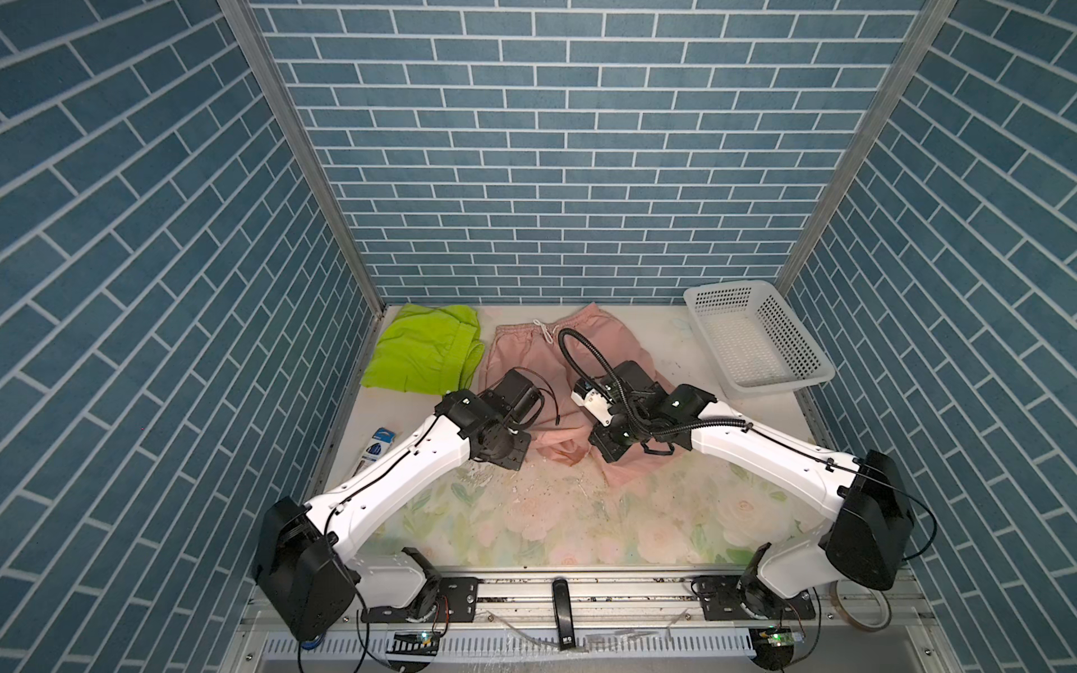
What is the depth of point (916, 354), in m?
0.77
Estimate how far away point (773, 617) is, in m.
0.73
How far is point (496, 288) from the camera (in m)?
1.25
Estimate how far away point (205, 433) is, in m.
0.66
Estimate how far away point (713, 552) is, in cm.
81.1
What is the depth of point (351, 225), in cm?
107.7
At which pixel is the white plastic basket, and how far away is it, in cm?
(761, 345), 115.8 cm
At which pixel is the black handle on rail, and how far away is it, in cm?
(561, 595), 71.8 cm
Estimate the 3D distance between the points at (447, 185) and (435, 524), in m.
0.77
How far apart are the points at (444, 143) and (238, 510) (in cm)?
82.4
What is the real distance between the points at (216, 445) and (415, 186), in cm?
66.7
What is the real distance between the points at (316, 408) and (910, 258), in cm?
129.6
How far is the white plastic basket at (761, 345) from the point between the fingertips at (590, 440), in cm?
64.0
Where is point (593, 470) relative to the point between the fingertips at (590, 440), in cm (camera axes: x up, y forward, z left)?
-8.9, 9.9, -1.4
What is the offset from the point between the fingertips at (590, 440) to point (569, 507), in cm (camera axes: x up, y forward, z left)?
-15.5, 5.7, 4.0
